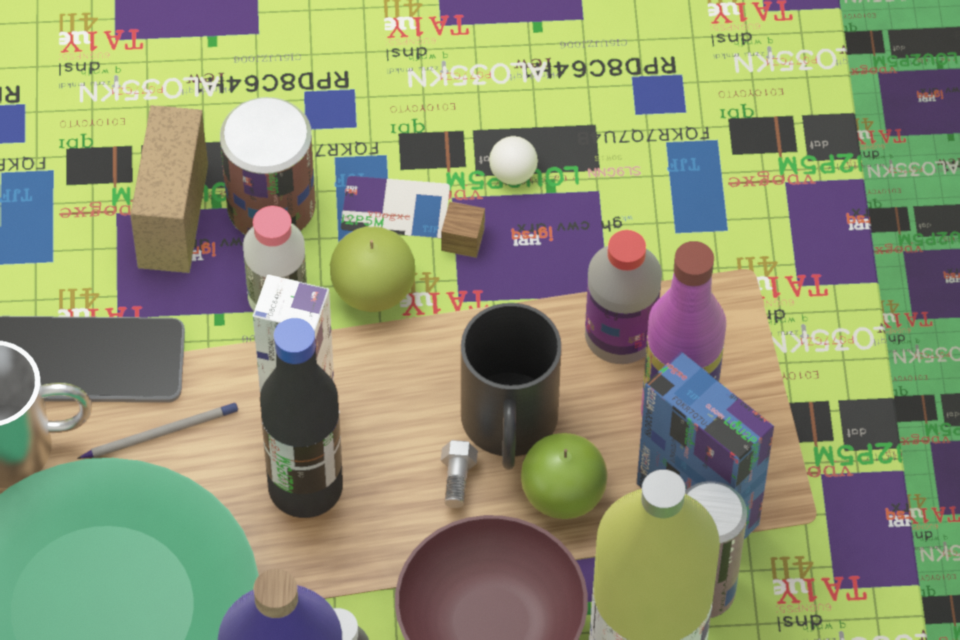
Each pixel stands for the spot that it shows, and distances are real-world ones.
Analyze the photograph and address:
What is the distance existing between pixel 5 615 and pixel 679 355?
0.56m

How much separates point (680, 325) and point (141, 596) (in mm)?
470

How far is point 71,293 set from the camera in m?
2.96

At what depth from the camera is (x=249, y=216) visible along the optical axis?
9.706 feet

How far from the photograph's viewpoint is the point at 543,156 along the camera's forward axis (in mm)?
3035

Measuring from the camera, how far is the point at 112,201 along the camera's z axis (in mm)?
3009

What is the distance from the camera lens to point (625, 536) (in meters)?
2.55

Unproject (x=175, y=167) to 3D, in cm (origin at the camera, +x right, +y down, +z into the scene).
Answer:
(-24.7, -12.4, 292.7)

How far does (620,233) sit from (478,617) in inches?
12.61

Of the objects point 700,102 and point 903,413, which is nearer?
point 700,102

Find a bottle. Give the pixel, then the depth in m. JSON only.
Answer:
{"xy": [655, 565], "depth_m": 2.548}

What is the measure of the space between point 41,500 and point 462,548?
0.33 m

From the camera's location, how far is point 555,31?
122.13 inches

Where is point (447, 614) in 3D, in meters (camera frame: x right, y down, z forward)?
(-0.025, 0.229, 2.805)

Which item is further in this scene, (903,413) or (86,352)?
(903,413)

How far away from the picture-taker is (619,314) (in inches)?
112.69

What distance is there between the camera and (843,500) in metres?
2.87
